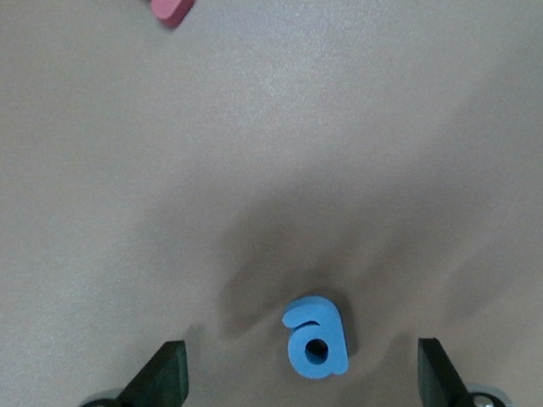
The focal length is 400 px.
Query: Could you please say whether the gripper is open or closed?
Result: Open
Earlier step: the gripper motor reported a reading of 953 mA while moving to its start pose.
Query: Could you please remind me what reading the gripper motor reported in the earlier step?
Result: 953 mA
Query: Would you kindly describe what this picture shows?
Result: A blue foam-like letter "a" lies on a plain grey surface between two dark gripper fingers, with part of a pink object at the top edge.
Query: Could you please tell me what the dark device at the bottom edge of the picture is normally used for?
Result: Gripping and picking up objects
